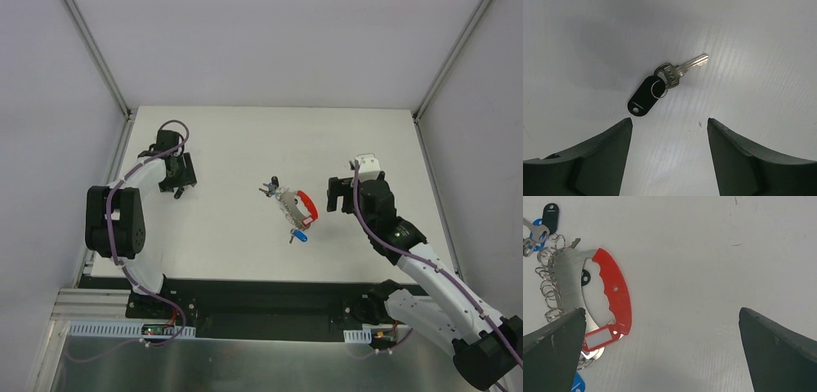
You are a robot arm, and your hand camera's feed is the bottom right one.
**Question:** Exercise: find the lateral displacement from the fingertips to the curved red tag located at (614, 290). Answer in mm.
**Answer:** Left by 63mm.

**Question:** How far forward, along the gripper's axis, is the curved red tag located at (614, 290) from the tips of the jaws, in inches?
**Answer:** 5.1in.

